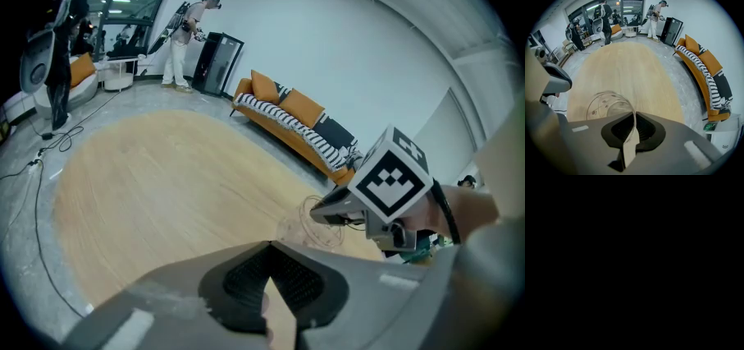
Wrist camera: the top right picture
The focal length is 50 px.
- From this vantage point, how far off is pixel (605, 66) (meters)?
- around 0.216 meters
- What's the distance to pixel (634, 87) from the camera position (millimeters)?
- around 174 millimeters
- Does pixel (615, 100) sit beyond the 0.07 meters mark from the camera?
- yes
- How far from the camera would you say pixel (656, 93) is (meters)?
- around 0.166 meters
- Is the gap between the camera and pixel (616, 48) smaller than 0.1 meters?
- no
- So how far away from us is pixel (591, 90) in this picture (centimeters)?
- around 16.3 centimeters
